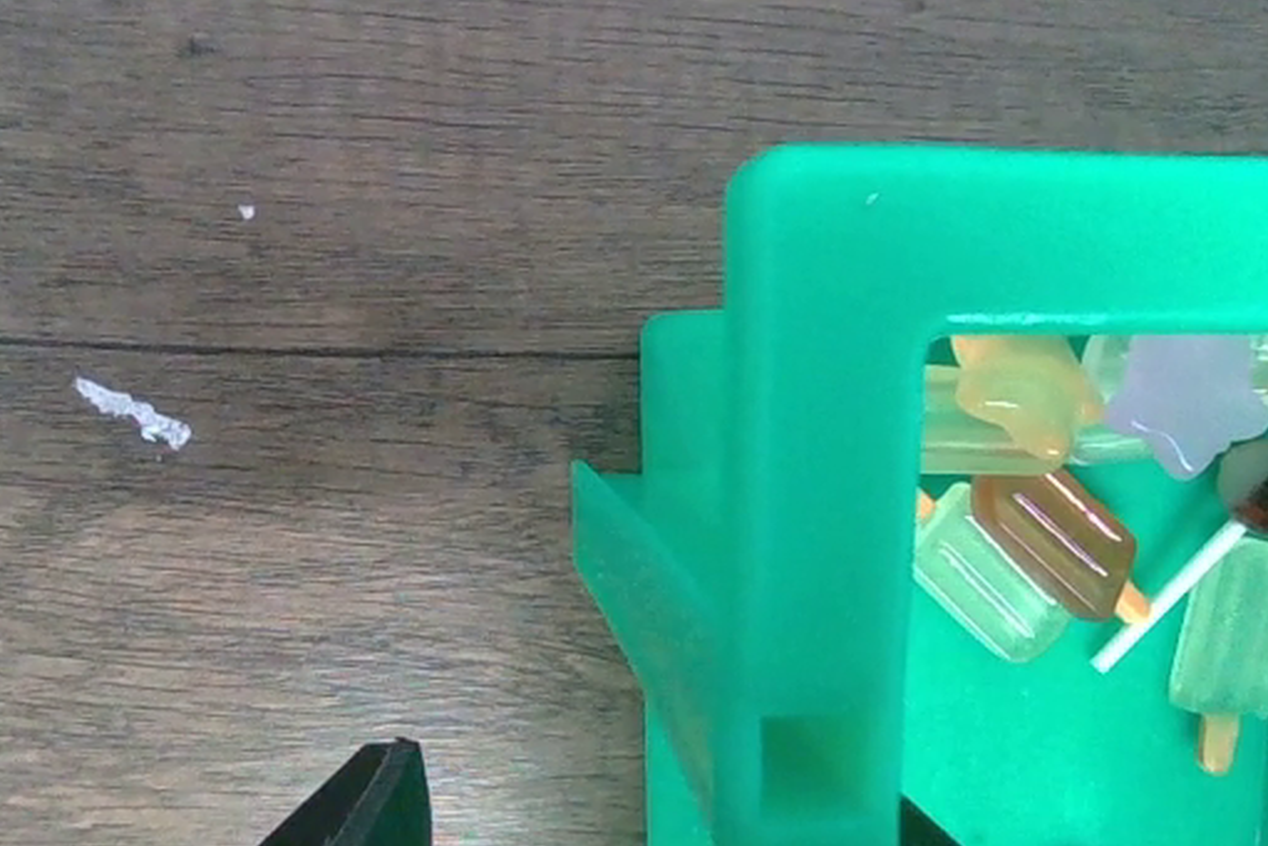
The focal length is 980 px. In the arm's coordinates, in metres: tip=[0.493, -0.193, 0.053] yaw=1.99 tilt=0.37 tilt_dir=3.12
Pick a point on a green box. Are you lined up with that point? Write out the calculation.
Green box: pixel (817, 693)
Where the gripper would land: (556, 667)
Gap right in the picture ≈ 0.005 m
Gap up in the picture ≈ 0.024 m, ignoring height (the point only appears below the landing spot because of the viewpoint)
Picture right, in the arm's axes = (cos(yaw), sin(yaw)) = (cos(1.99), sin(1.99)) = (-0.407, 0.913)
Picture up, in the arm's axes = (-sin(yaw), cos(yaw)) = (-0.913, -0.407)
Move = gap right * picture right + gap up * picture up = 0.005 * (-0.407, 0.913) + 0.024 * (-0.913, -0.407) = (-0.024, -0.005) m
Goal = tip + move = (0.493, -0.193) + (-0.024, -0.005) = (0.469, -0.198) m
Length of the move = sqrt((-0.024)^2 + (-0.005)^2) = 0.025 m
Lined up (within 0.02 m)? 0.025 >= 0.02, so no
